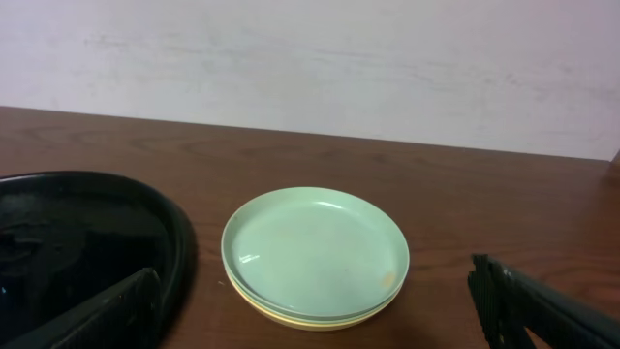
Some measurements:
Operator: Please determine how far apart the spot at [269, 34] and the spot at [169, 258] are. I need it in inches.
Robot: approximately 15.7 in
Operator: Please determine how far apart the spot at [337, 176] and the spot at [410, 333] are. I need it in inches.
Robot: approximately 10.3 in
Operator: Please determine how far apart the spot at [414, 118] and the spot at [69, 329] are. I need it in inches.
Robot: approximately 24.0 in
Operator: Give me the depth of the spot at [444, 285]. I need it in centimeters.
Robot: approximately 31.7 cm
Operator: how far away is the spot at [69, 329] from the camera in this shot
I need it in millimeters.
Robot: approximately 62 mm
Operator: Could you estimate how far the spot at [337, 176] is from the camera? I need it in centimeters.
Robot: approximately 48.9 cm
